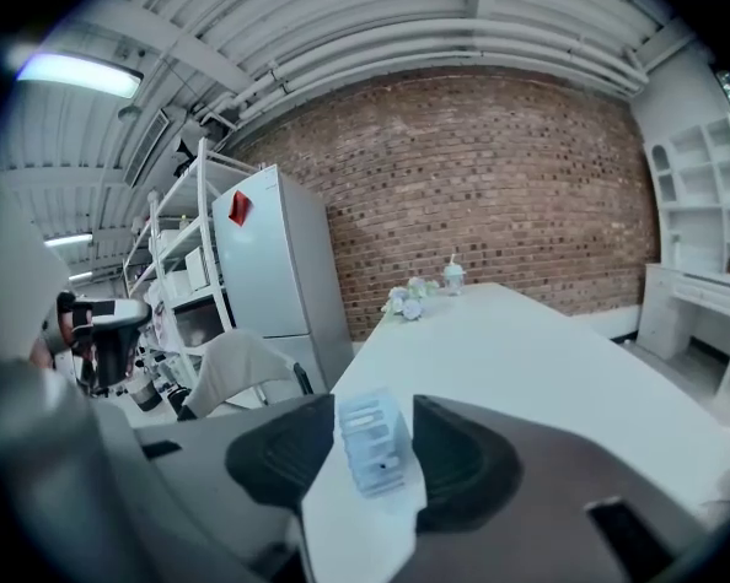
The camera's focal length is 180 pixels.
[request] Give me the depth of the white fridge at pixel x=268, y=268. Tell me briefly.
[reply] From the lens, the white fridge at pixel x=268, y=268 is about 87 cm away.
[request] Give me the depth of the white table at pixel x=533, y=352. Tell me briefly.
[reply] From the lens, the white table at pixel x=533, y=352 is about 28 cm away.
[request] Give me the depth of the point at x=374, y=323. Tell me briefly.
[reply] From the lens, the point at x=374, y=323 is about 145 cm away.
